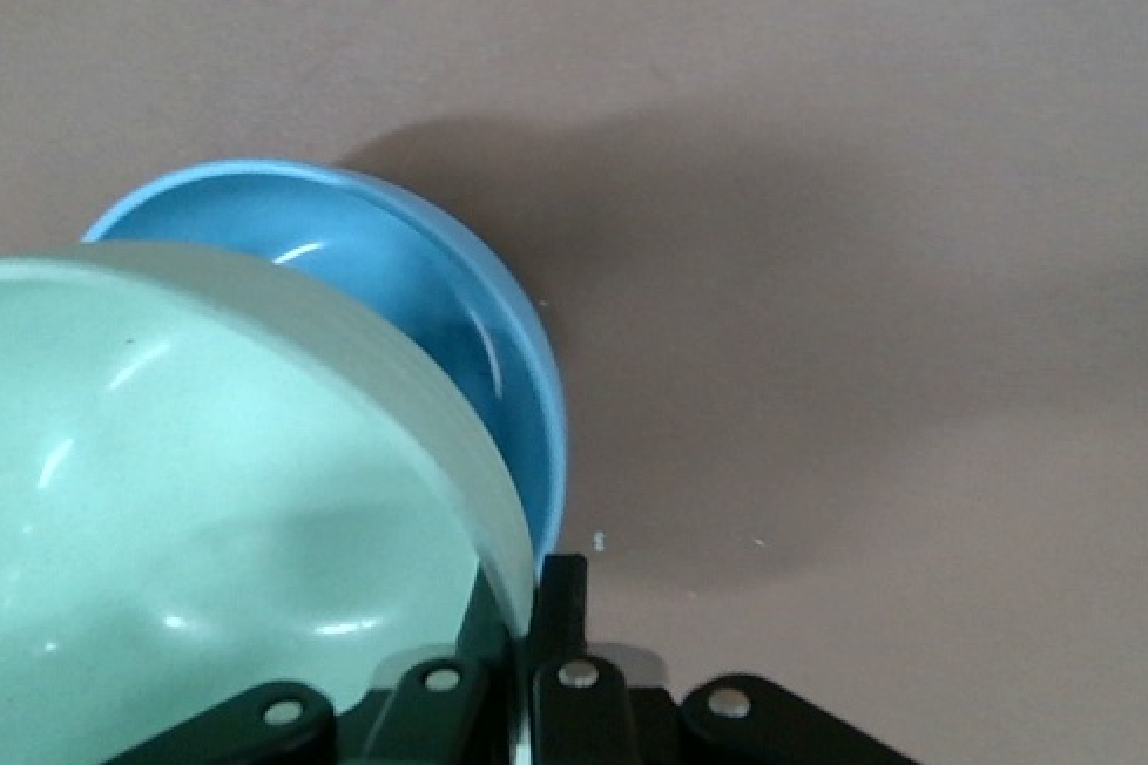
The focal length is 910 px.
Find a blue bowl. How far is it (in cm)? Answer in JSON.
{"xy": [451, 322], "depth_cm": 23.1}
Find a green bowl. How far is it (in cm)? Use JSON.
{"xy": [142, 505], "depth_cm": 18.1}
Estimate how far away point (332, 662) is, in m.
0.186
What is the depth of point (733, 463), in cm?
24.8
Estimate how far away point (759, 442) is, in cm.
24.5
